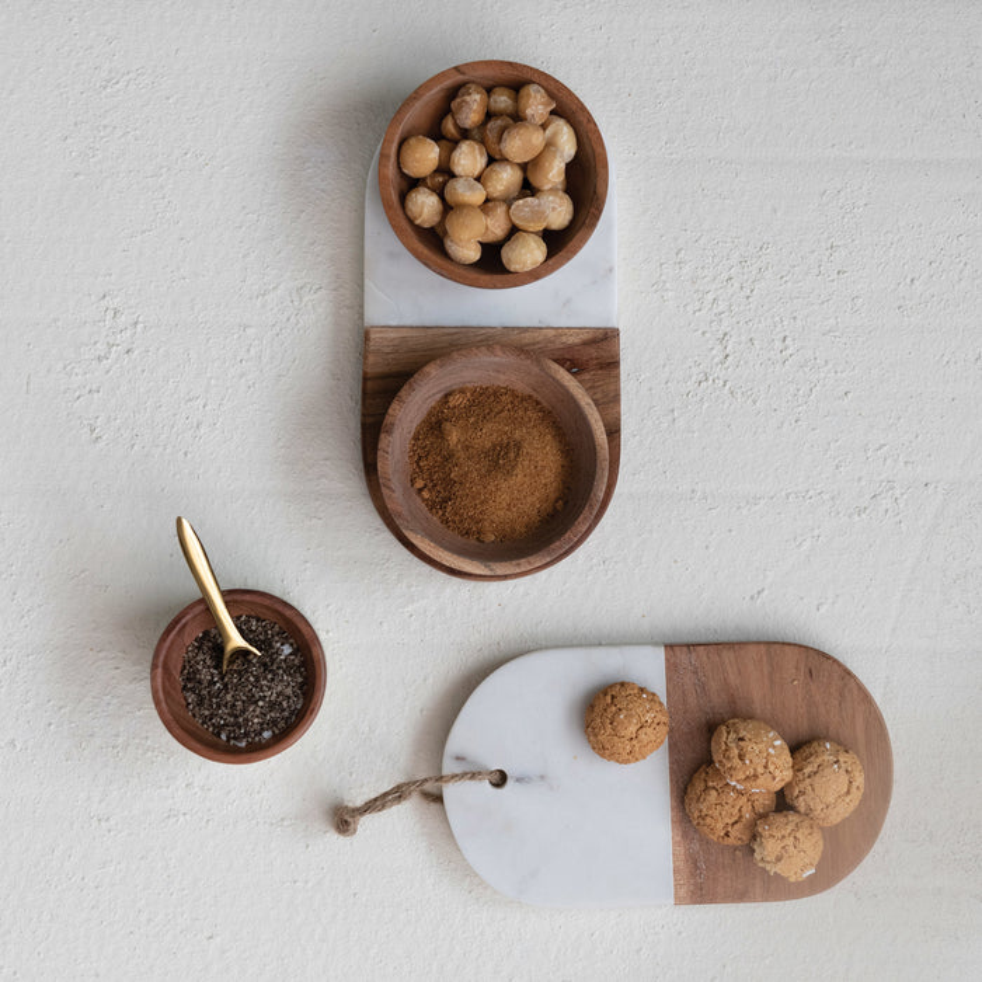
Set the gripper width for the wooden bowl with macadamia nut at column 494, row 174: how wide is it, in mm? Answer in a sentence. The wooden bowl with macadamia nut at column 494, row 174 is roughly 108 mm across.
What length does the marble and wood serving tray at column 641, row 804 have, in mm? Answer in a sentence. Measured along its longest side, the marble and wood serving tray at column 641, row 804 is about 216 mm.
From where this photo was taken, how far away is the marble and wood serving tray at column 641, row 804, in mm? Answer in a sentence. The estimated depth of the marble and wood serving tray at column 641, row 804 from the camera is 668 mm.
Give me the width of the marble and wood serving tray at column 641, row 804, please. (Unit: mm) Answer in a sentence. For the marble and wood serving tray at column 641, row 804, the width is 125 mm.
